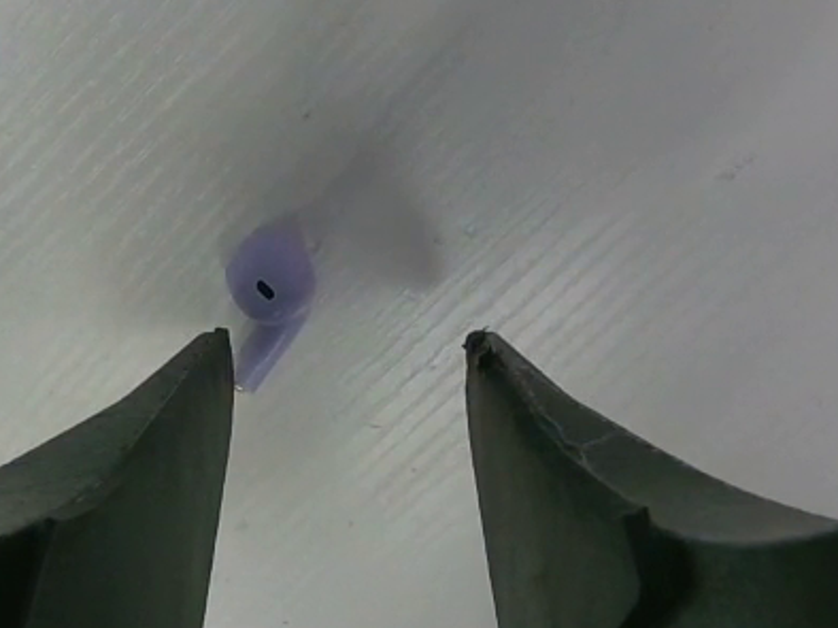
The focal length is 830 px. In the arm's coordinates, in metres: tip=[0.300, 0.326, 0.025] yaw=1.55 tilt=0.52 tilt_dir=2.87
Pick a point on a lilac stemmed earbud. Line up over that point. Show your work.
Lilac stemmed earbud: at (271, 277)
Spot straight below the gripper: (340, 316)
Gap right in the picture ≈ -0.013 m
Gap up in the picture ≈ 0.010 m
Picture right, in the arm's axes = (cos(yaw), sin(yaw)) = (cos(1.55), sin(1.55)) = (0.021, 1.000)
Picture up, in the arm's axes = (-sin(yaw), cos(yaw)) = (-1.000, 0.021)
Move = gap right × picture right + gap up × picture up = -0.013 × (0.021, 1.000) + 0.010 × (-1.000, 0.021) = (-0.010, -0.013) m
Target = tip + move = (0.300, 0.326) + (-0.010, -0.013) = (0.290, 0.313) m
Length of the move = √((-0.010)² + (-0.013)²) = 0.016 m
Lined up to begin with (within 0.02 m)? 0.016 < 0.02, so yes
